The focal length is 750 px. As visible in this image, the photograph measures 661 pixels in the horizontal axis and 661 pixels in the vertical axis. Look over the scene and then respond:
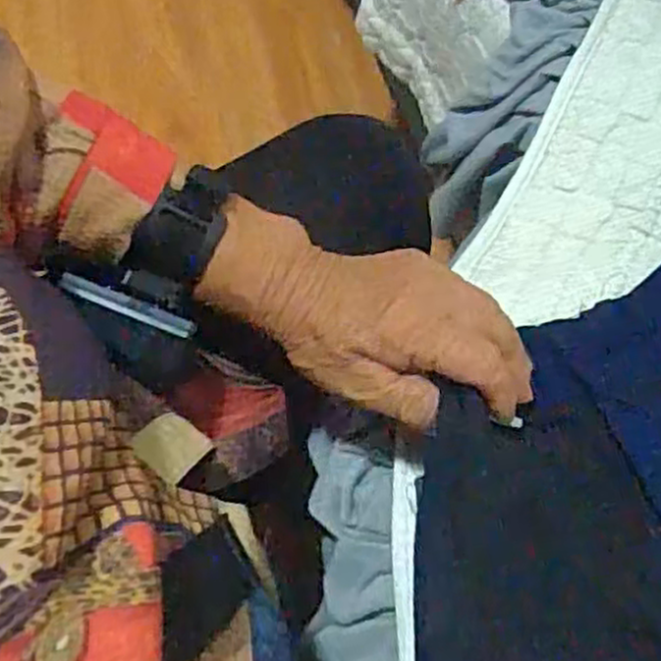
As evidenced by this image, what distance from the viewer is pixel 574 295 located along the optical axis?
1.427ft

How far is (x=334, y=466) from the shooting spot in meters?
0.42

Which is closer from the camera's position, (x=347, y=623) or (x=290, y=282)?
(x=290, y=282)

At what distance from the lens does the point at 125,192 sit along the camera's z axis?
33.9 centimetres

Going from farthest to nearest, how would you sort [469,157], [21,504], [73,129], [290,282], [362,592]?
[469,157] > [362,592] > [290,282] > [73,129] > [21,504]

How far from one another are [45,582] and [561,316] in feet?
1.01

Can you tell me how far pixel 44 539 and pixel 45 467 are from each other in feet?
0.07

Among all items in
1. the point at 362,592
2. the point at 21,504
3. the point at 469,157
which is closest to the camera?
the point at 21,504

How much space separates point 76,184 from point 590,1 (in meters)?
0.42

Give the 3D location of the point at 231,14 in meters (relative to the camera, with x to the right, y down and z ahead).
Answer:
(-0.195, -0.623, 1.412)

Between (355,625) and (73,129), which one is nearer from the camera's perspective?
(73,129)

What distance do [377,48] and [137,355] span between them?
499 millimetres

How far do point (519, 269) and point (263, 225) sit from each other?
173mm

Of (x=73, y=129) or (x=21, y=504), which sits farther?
(x=73, y=129)

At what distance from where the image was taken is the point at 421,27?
2.225ft

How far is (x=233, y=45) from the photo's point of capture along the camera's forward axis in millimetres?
1469

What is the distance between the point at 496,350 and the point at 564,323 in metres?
0.10

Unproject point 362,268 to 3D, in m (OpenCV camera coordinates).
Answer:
(0.017, -0.033, 0.380)

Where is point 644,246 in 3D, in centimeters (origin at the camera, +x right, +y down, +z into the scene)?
(20.5, -5.6, 48.0)

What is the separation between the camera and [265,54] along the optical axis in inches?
57.53

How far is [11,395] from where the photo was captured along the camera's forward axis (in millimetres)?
223

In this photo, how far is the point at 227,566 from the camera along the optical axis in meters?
0.31

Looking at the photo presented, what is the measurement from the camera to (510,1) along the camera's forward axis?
55.2 cm
